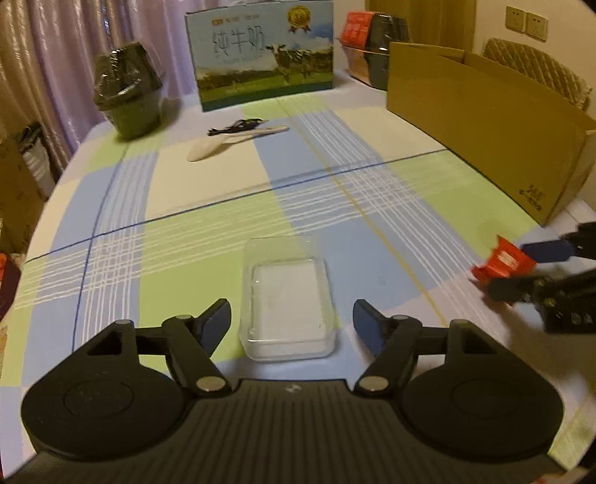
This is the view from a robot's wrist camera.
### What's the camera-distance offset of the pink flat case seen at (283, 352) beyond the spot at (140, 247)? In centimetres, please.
This photo doesn't show any pink flat case.

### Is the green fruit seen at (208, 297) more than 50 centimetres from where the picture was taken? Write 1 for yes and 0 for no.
I can't answer that: there isn't a green fruit in the photo.

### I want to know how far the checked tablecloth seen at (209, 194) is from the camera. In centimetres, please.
roughly 29.6 centimetres

